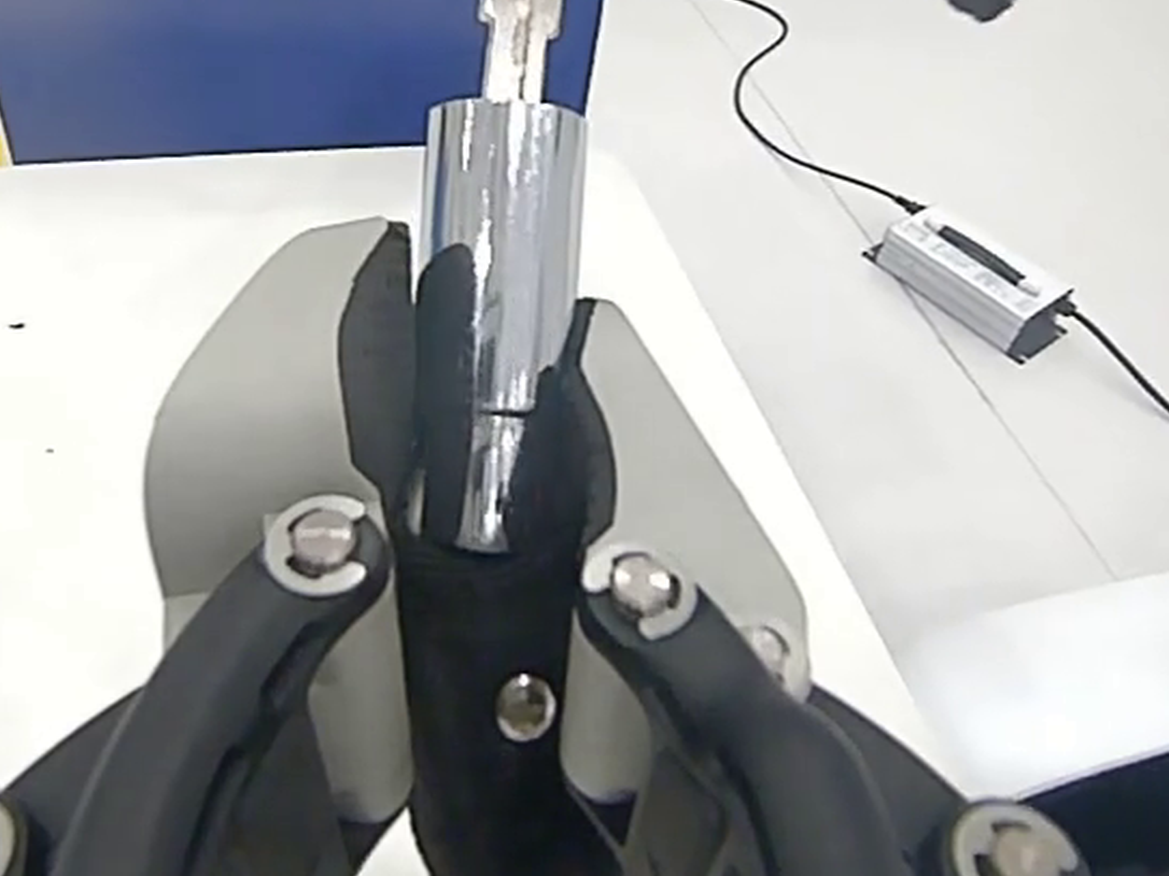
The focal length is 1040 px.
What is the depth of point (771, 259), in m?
1.625
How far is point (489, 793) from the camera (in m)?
0.111
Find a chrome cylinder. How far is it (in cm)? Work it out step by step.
Pixel: (506, 168)
Endpoints: (483, 550), (506, 99)
Span in pixels = sqrt((506 - 483)**2 + (550 - 99)**2) = 452 px
True span ~ 5.0 cm
Distance from the camera = focal length * true span / span in pixels = 1040 * 5.0 / 452 = 11.5 cm
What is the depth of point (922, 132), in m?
1.961
